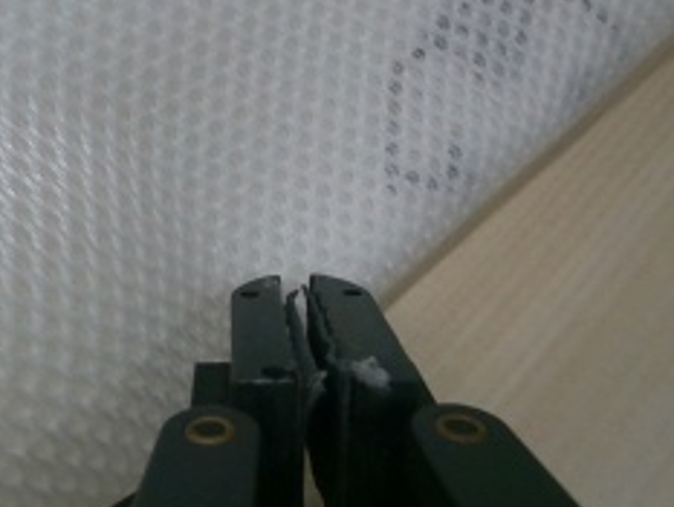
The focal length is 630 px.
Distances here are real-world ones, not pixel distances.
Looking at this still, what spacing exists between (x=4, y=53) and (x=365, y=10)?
6.6 cm

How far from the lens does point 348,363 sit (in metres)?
0.077

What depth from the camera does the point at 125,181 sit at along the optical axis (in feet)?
0.347

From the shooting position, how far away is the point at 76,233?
0.318ft

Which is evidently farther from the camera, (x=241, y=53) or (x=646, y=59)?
(x=646, y=59)

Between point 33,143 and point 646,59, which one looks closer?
point 33,143

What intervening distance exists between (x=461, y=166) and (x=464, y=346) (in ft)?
0.127

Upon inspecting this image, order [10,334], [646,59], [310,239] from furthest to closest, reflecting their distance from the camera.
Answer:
[646,59], [310,239], [10,334]

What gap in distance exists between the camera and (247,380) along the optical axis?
73mm

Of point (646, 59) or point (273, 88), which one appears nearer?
point (273, 88)

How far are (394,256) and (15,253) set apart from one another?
69mm

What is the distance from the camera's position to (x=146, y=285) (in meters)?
0.103

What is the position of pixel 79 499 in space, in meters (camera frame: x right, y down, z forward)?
(-0.039, 0.038, 0.089)

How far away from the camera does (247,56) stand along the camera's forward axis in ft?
0.377

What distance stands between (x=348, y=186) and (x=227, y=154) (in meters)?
0.024

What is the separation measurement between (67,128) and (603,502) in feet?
0.384

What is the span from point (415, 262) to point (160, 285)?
50mm

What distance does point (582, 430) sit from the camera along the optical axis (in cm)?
12.7

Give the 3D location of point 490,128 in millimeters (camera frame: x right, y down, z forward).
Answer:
(34, -28, 149)

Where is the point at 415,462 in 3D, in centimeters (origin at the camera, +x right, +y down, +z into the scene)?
(0.8, 2.2, 6.8)

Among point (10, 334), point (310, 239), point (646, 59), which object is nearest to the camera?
point (10, 334)

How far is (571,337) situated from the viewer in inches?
5.30

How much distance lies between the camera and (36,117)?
0.097m
